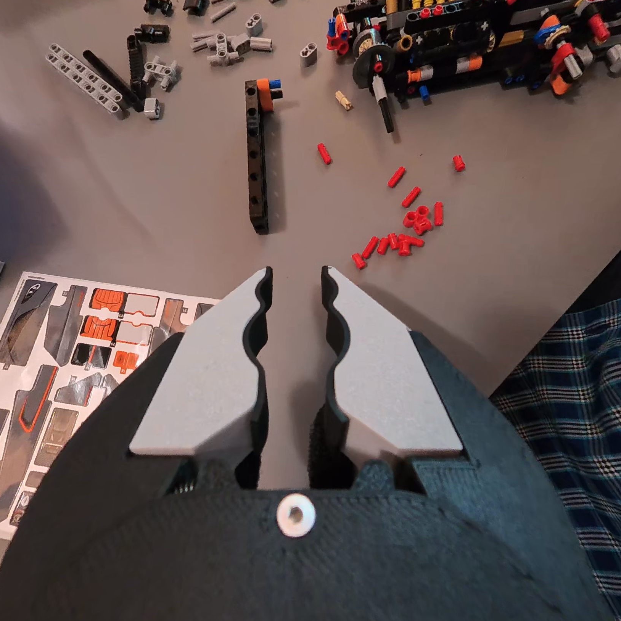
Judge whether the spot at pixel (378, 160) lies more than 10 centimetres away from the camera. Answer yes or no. yes
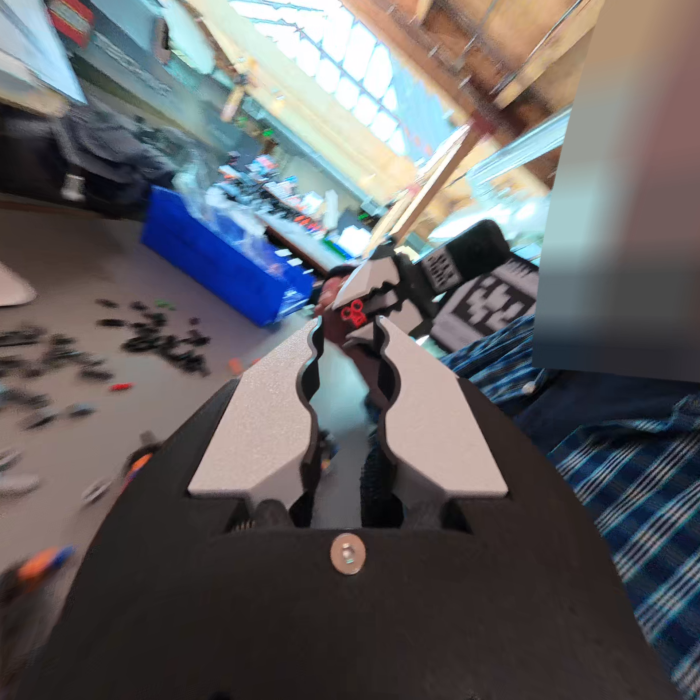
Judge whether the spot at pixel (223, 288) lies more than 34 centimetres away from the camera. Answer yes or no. yes
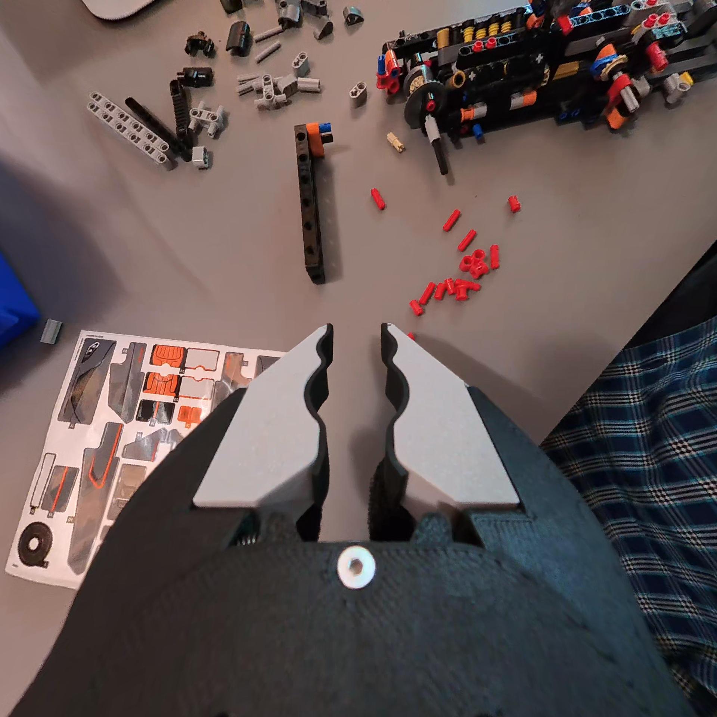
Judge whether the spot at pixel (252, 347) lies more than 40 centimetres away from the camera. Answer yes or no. no
